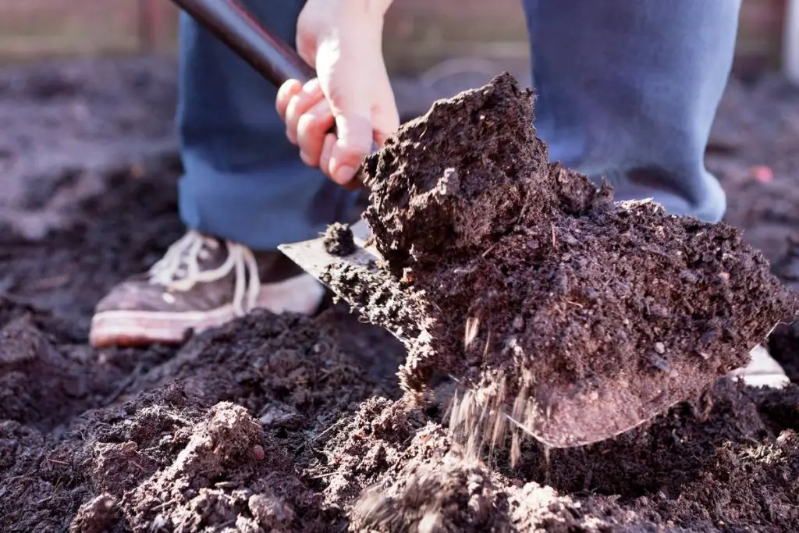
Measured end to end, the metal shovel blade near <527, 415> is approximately 264 mm.
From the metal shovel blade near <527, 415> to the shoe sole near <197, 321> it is 466 mm.
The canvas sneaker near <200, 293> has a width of 97 mm.
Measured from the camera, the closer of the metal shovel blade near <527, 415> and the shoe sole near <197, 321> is the metal shovel blade.
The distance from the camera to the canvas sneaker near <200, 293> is 1183 mm.
